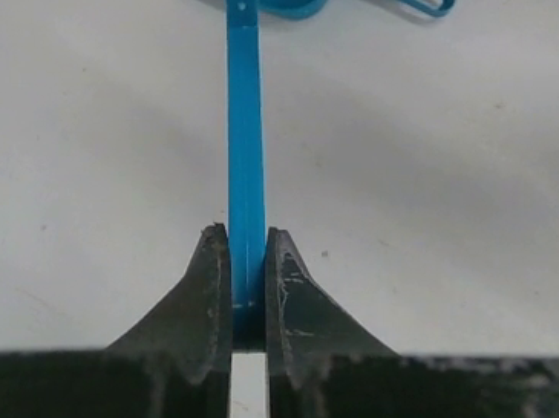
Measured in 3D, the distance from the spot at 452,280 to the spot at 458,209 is 4 centimeters.
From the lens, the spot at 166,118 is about 41 centimeters away.
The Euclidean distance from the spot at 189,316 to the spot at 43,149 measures 36 centimeters.
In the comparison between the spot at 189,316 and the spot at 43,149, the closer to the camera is the spot at 189,316.
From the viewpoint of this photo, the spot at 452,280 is 36 centimeters away.
